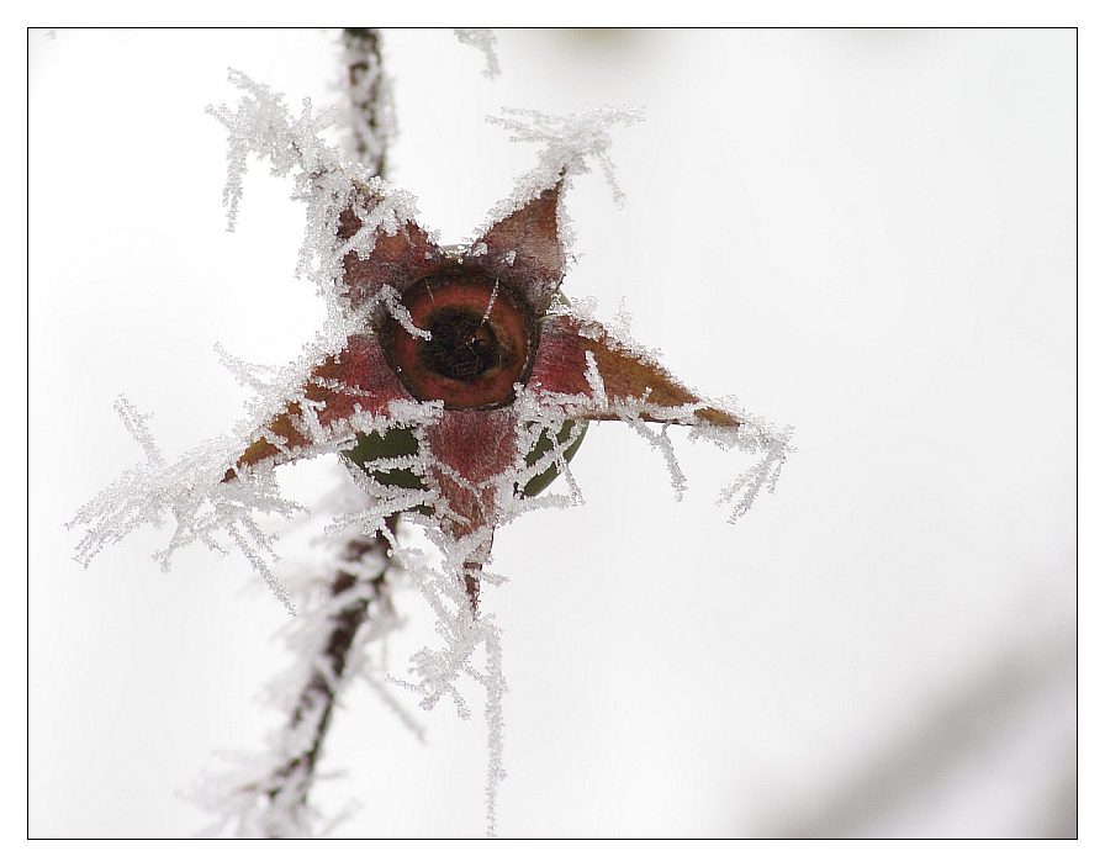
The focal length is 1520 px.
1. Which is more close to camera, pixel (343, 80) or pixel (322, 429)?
Pixel (322, 429).
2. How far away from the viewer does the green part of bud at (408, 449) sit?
About 107mm.
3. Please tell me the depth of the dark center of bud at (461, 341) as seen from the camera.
About 107mm.
